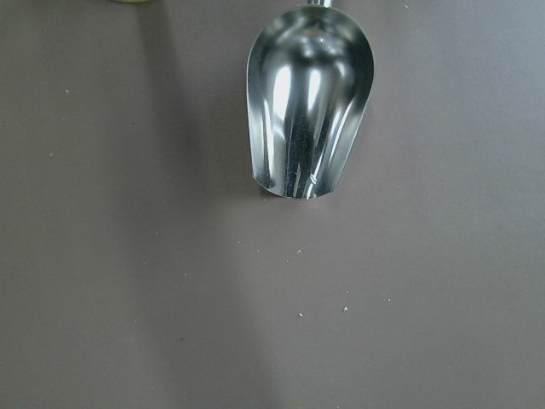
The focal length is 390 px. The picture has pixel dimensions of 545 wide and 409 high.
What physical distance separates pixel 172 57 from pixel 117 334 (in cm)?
24.8

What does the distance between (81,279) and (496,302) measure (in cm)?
36.2

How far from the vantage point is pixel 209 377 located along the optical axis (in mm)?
347

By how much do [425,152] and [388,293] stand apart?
0.126 metres

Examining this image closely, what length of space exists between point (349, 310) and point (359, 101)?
176 mm

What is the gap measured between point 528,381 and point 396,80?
0.283 m

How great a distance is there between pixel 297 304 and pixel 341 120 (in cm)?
16.0

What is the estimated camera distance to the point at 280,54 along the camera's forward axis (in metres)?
0.308

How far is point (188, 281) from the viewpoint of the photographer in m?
0.346

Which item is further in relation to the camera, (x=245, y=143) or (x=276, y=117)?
(x=245, y=143)

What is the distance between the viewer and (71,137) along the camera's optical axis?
346mm

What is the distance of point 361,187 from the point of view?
1.113 ft

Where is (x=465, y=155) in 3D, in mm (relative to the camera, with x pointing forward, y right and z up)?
(336, 164, 41)

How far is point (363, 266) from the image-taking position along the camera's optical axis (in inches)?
13.41

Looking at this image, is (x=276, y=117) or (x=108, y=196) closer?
(x=276, y=117)

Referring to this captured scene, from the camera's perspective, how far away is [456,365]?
340mm

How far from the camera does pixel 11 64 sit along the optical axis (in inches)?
13.63

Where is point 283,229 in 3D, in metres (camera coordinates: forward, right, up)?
(0.342, 0.009, -0.023)

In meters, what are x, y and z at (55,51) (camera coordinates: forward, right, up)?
(0.345, -0.191, 0.133)

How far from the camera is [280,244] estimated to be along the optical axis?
0.343 metres
